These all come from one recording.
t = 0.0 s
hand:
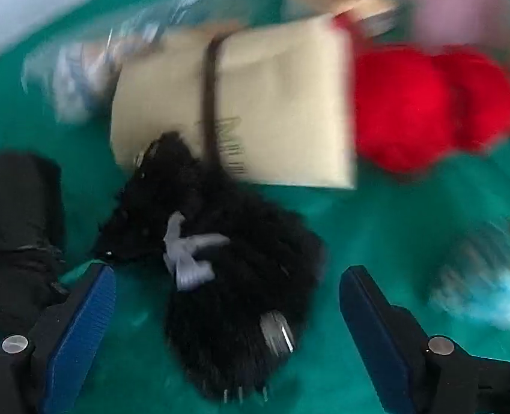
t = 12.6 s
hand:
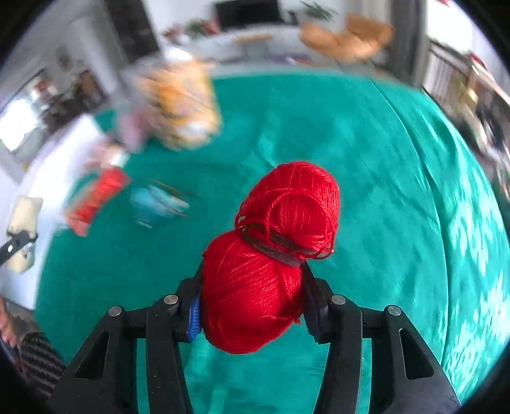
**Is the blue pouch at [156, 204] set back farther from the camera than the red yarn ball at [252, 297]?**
Yes.

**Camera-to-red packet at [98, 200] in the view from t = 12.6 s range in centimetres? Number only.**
25.6

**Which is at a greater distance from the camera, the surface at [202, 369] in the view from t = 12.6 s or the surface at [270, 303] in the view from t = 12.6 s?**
surface at [202, 369] in the view from t = 12.6 s

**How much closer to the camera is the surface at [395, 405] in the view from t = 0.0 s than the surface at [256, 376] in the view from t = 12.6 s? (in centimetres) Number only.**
5.7

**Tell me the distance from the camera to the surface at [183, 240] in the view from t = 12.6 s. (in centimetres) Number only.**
20.8

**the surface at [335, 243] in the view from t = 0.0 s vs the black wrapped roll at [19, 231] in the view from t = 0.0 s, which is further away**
surface at [335, 243] in the view from t = 0.0 s

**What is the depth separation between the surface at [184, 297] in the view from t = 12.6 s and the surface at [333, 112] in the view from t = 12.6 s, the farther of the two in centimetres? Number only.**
21.0

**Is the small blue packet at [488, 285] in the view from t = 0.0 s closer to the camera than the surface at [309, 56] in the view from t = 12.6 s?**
Yes.

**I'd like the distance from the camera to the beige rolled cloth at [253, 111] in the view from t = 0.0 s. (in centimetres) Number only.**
14.5

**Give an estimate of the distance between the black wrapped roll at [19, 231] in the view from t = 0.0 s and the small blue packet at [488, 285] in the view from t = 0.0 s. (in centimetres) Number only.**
18.8

